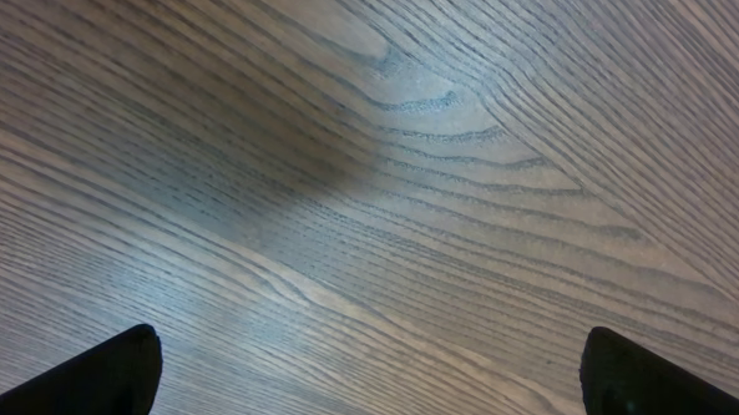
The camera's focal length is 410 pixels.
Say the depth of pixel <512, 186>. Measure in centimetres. Approximately 22.0 cm.
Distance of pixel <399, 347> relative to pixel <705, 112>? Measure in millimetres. The distance is about 218 mm.
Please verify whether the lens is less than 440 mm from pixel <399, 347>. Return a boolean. true
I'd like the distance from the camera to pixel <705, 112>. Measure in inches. 8.6 in or so.
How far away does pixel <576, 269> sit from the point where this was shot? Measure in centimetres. Around 24.8 cm.
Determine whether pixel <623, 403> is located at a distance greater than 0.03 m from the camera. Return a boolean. true
